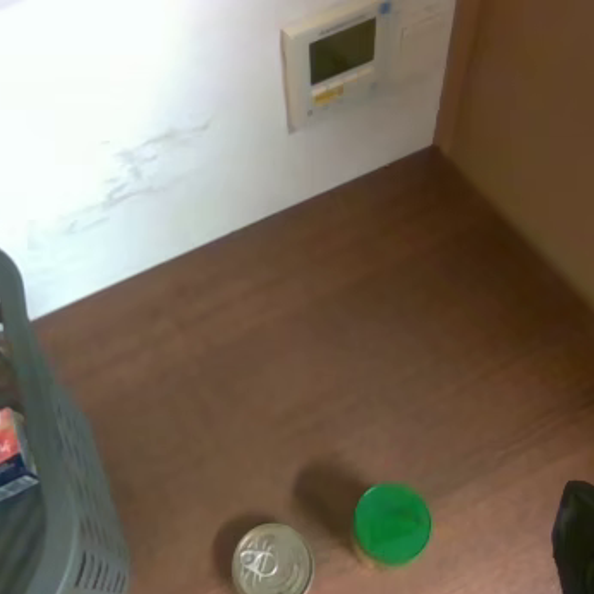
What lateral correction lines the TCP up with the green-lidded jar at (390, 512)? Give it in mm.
Estimate: 102 millimeters to the right.

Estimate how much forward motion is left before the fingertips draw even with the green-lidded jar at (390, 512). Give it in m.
0.293 meters forward.

